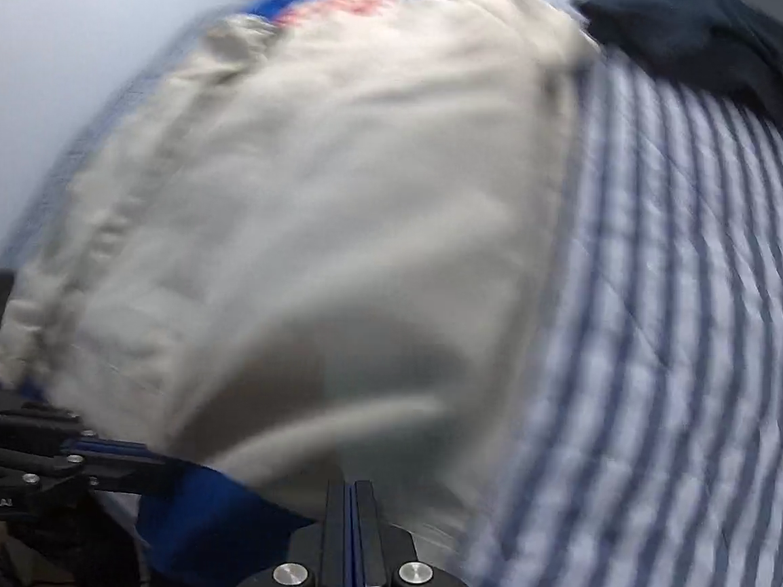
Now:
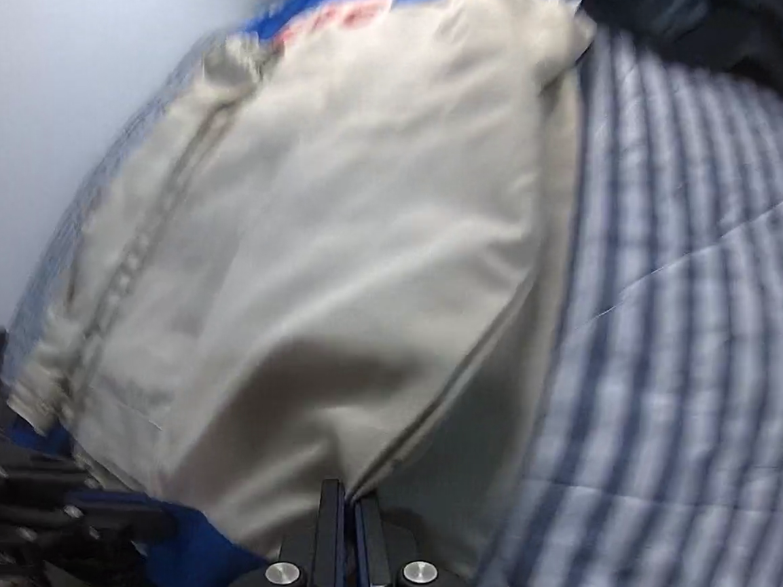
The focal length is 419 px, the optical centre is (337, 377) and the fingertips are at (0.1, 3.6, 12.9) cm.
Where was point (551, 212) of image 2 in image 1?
[546, 197]
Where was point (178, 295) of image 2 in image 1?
[169, 254]
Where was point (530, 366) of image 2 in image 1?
[522, 335]
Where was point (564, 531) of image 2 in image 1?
[552, 491]
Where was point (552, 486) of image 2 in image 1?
[540, 447]
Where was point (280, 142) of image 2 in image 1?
[284, 115]
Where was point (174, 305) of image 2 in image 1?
[164, 263]
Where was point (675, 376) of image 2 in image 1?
[654, 354]
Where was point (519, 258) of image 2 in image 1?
[515, 236]
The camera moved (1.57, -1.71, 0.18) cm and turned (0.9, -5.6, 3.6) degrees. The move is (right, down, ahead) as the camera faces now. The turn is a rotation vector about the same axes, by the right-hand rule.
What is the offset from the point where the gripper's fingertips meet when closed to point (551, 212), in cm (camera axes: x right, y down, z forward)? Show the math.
In image 1: (546, 197)
Lens distortion: large, but it mostly cancels out here
Corrected for the turn = (546, 197) rotated by (-0.9, 5.6, -3.6) degrees = (586, 181)
Parallax in x = 586 - 551 = 35 px
Pixels from centre = 586 - 337 = 249 px
Depth = (focal length * move right - pixels from centre * move ahead) / parallax = (419 * 1.57 - 249 * 0.18) / 35 = (657.83 - 44.82) / 35 = 613.01 / 35 = 17.5 cm
Right of the camera ~ 10.5 cm
Down from the camera ~ -8.2 cm
Offset = (right, down, depth) - fingertips = (10.5, -8.2, 17.5) - (0.1, 3.6, 12.9) = (10.4, -11.8, 4.6) cm
Would closing now pinch that exact spot? no
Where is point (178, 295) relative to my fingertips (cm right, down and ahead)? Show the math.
In image 1: (169, 254)
Lens distortion: too large to triangulate
Depth by eye ~ 27.3 cm
Right of the camera ~ -11.1 cm
Down from the camera ~ -5.7 cm
Offset = (right, down, depth) - fingertips = (-11.1, -5.7, 27.3) - (0.1, 3.6, 12.9) = (-11.2, -9.3, 14.4) cm
Would closing now pinch that exact spot? no
